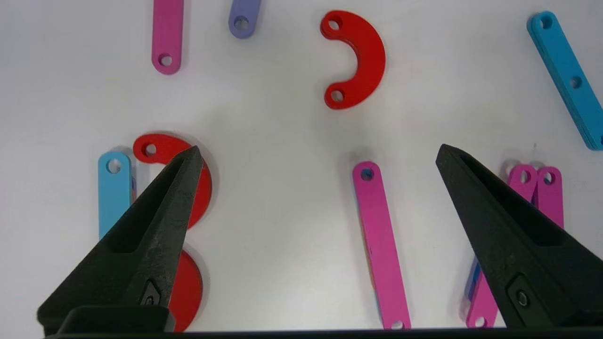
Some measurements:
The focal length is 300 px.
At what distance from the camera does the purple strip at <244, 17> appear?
It's roughly 8.1 inches from the lens.
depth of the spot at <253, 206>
8.5 inches, roughly.
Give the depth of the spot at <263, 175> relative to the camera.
About 8.5 inches.
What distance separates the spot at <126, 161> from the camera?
I'd estimate 7.7 inches.
